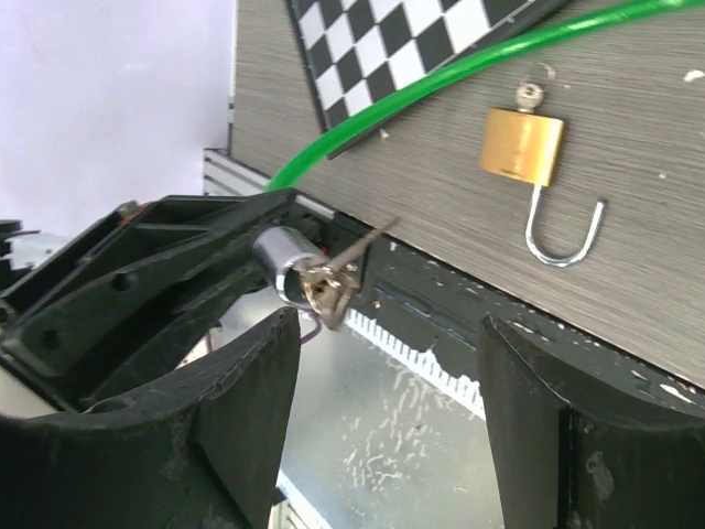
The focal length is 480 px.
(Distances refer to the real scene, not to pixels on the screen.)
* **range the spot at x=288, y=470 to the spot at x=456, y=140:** 59.5 cm.
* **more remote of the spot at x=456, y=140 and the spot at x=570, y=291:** The spot at x=456, y=140.
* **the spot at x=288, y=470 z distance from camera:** 77.1 cm.
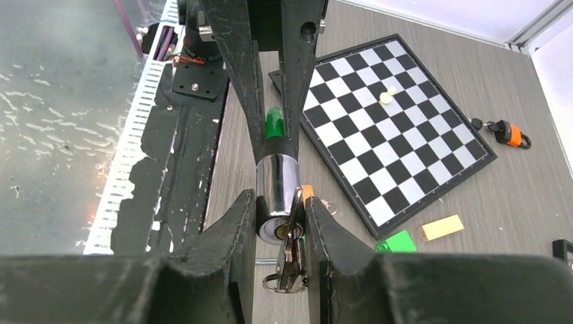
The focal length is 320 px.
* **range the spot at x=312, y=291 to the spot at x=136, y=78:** 48.4 cm.
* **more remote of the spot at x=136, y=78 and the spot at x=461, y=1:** The spot at x=461, y=1.
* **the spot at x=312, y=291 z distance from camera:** 10.8 cm.
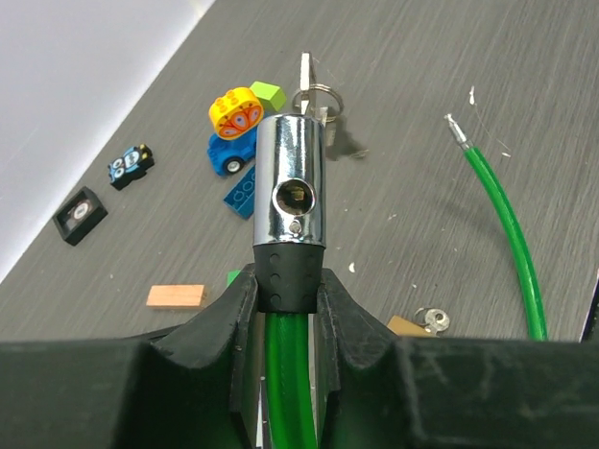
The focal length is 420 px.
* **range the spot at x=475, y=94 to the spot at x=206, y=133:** 36.0 cm.
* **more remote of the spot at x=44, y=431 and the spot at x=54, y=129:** The spot at x=54, y=129.
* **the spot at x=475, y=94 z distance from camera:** 45.1 cm.
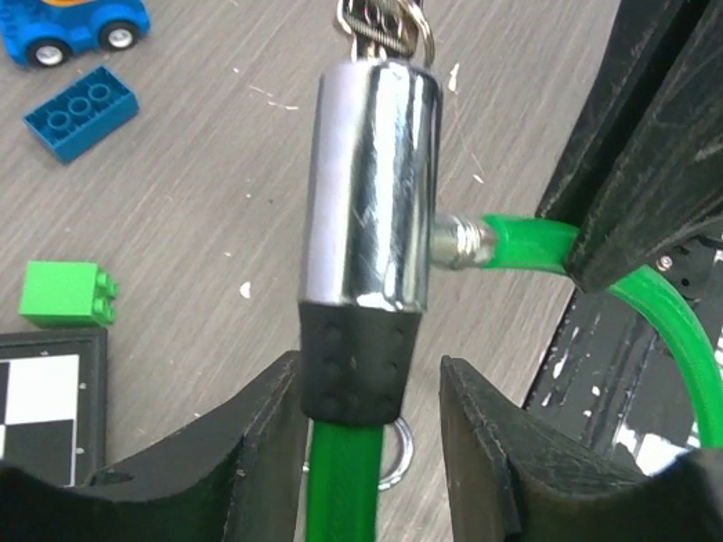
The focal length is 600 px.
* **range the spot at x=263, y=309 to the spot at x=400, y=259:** 29.8 cm.
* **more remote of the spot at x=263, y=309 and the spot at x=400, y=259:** The spot at x=263, y=309.
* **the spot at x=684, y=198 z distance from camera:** 12.1 cm.
